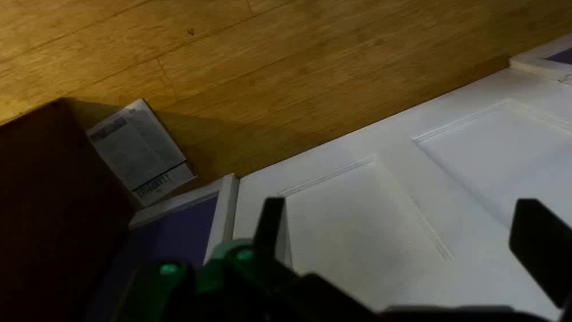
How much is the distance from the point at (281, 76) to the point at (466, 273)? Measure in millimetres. About 788 mm.
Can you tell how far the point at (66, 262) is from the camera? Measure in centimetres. The depth is 97.8 cm.
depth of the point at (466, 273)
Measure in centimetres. Close to 58.9 cm.
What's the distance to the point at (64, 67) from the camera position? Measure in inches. The point at (64, 67) sits about 46.3 in away.
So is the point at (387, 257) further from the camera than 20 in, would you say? yes
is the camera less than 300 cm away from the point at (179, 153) yes
